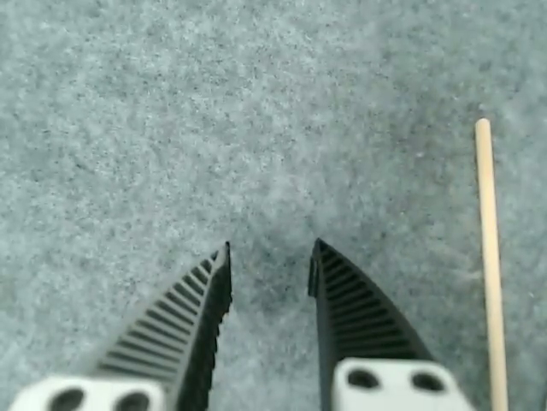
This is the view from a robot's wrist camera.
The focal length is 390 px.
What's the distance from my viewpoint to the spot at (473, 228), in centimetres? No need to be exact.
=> approximately 18 cm
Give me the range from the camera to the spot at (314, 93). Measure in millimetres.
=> approximately 178 mm
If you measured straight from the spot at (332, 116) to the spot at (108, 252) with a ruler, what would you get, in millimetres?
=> approximately 118 mm
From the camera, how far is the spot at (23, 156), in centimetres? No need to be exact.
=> approximately 17 cm
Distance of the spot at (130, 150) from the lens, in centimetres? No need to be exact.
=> approximately 18 cm
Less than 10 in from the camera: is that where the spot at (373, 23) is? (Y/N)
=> Y
